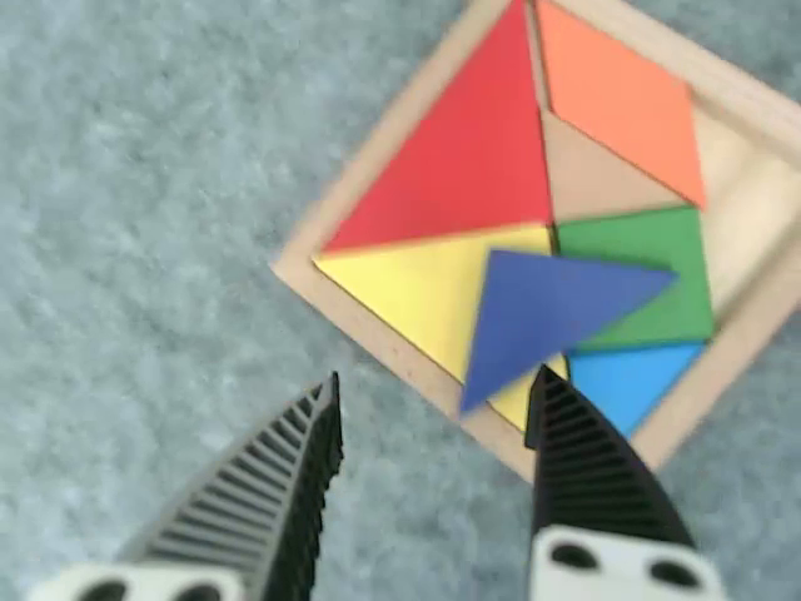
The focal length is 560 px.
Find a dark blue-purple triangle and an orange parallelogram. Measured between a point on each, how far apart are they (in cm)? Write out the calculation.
Dark blue-purple triangle: pixel (551, 307), depth ~ 15.3 cm
Orange parallelogram: pixel (620, 94), depth ~ 15.5 cm
Offset across the image ~ 6.1 cm
Depth offset = 15.5 - 15.3 = 0.2 cm
Total distance = sqrt(offset across the image**2 + depth offset**2) = sqrt(6.1**2 + 0.2**2) = 6.1 cm
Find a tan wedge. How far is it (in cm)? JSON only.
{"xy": [588, 182], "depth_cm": 15.8}
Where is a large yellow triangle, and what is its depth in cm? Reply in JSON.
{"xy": [407, 288], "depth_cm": 16.6}
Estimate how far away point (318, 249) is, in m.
0.172
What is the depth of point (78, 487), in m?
0.194
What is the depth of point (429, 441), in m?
0.171
